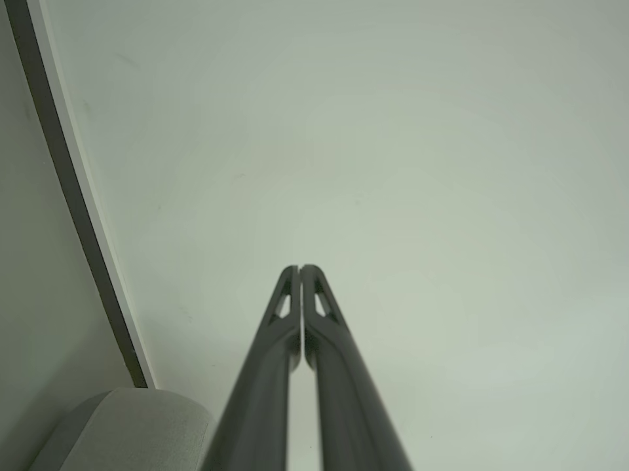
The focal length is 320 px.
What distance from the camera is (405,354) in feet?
2.821

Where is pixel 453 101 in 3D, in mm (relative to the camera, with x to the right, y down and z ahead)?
(247, -240, 587)

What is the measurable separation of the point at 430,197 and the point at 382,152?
0.457 feet

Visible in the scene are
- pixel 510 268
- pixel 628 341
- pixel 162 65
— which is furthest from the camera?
pixel 628 341

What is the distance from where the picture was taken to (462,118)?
1.968ft

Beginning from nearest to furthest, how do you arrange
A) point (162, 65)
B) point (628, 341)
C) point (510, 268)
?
point (162, 65) → point (510, 268) → point (628, 341)

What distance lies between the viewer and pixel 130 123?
1.893 ft

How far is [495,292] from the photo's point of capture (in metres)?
0.770

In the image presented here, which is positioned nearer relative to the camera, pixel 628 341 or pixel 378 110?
pixel 378 110

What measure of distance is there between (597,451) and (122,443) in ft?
5.036

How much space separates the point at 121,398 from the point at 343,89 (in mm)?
754

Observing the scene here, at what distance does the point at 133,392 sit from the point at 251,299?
32.9 cm

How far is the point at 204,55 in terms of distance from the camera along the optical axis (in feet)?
1.756

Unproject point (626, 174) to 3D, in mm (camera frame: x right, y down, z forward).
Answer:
(621, -121, 646)

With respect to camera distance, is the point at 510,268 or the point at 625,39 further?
the point at 510,268

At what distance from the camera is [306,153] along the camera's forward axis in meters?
0.617

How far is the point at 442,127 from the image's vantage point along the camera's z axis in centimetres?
60.7

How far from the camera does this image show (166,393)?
0.656 meters

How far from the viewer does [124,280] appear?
0.732 meters

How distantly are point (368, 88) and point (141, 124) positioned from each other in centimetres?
42.1

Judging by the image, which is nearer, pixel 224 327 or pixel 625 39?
pixel 625 39

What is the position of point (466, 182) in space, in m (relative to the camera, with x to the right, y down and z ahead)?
(0.302, -0.104, 0.653)

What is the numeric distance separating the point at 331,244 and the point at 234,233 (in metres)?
0.214
